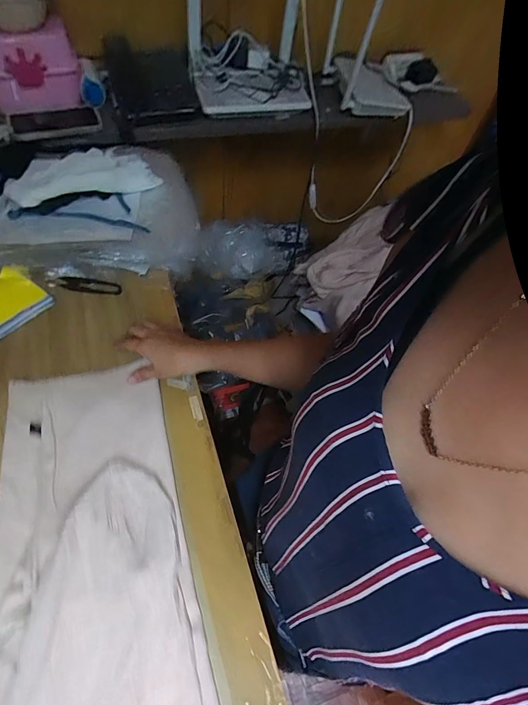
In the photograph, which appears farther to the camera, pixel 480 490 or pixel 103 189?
pixel 103 189

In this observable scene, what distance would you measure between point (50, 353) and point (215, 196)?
0.734m

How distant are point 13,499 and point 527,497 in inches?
17.91

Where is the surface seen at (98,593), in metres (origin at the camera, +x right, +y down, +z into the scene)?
(-0.156, 0.230, 0.291)

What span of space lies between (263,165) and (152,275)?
69.1 centimetres

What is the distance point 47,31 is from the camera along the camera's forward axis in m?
0.732

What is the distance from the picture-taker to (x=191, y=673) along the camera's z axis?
27.8 cm

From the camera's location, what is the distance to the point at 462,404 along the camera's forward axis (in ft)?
0.631

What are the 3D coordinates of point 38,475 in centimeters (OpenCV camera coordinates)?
(-26.4, 14.6, 37.7)

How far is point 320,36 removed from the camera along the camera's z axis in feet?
2.888

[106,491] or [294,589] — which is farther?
[106,491]

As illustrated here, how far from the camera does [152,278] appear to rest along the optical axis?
59.4 centimetres

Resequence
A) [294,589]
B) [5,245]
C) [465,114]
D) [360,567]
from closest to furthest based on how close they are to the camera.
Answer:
[360,567]
[294,589]
[5,245]
[465,114]

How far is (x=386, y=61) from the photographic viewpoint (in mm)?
985

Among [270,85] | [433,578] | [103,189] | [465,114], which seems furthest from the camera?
[465,114]

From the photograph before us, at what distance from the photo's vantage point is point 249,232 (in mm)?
949

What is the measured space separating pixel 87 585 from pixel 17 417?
8.91 inches

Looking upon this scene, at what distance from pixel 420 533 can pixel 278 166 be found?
119.7cm

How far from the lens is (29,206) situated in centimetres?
57.5

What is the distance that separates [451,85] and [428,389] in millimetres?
1127

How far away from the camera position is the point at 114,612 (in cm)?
28.5

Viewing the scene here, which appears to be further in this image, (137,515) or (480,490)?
(137,515)

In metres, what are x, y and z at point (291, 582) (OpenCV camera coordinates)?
(0.027, 0.223, 0.312)
